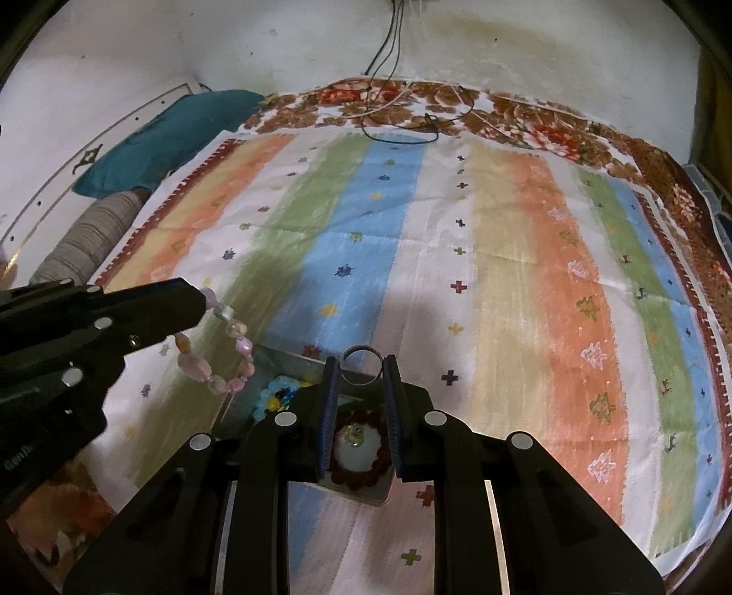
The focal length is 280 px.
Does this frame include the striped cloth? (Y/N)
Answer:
Y
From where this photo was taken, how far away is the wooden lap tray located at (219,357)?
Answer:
not in frame
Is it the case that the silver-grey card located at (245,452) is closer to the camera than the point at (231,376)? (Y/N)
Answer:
silver-grey card not found
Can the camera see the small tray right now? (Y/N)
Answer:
Y
